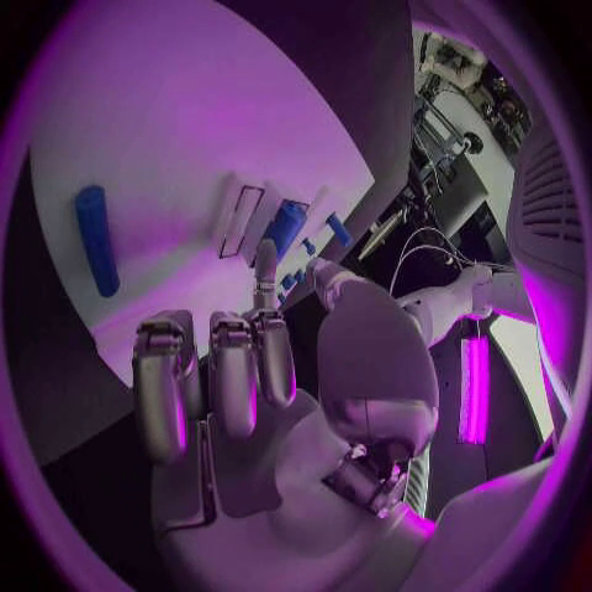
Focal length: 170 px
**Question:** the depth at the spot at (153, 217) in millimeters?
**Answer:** 71

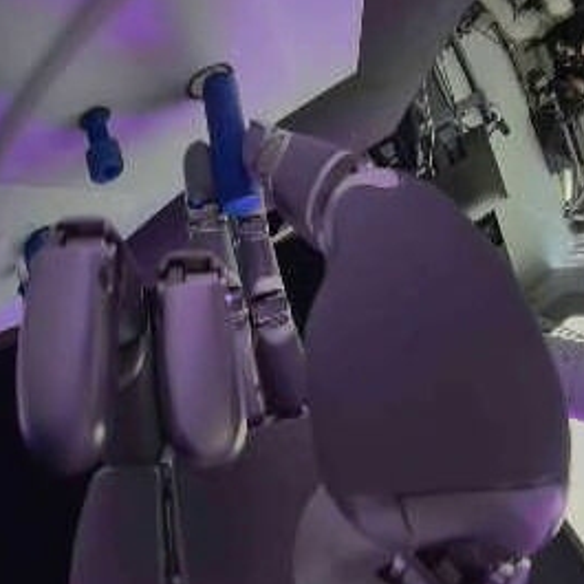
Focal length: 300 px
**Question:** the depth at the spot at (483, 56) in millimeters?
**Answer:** 2004

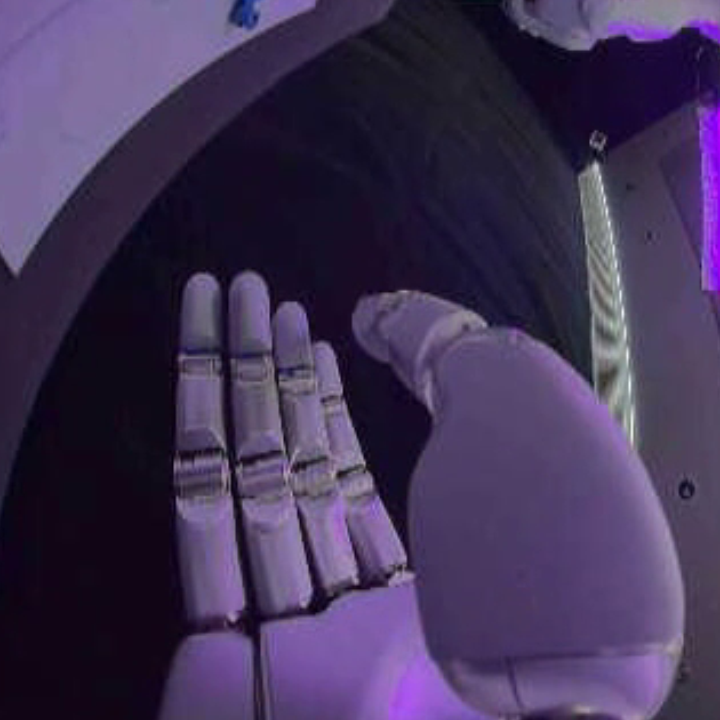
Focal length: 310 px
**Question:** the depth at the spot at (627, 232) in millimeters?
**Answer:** 1732

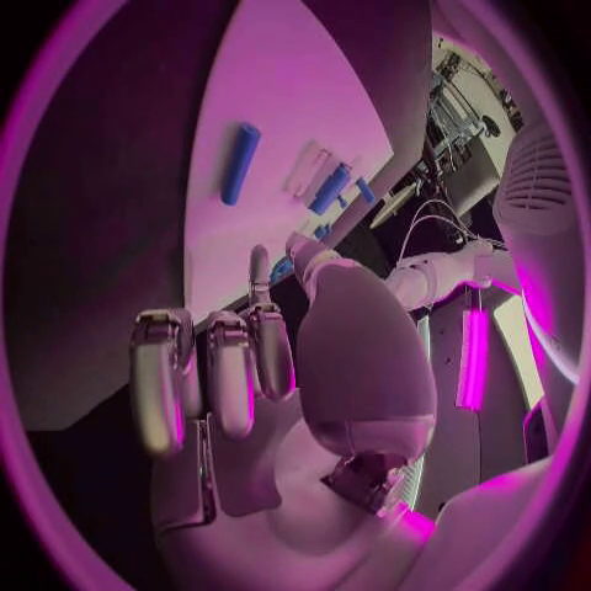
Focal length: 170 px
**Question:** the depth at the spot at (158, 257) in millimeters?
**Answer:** 119

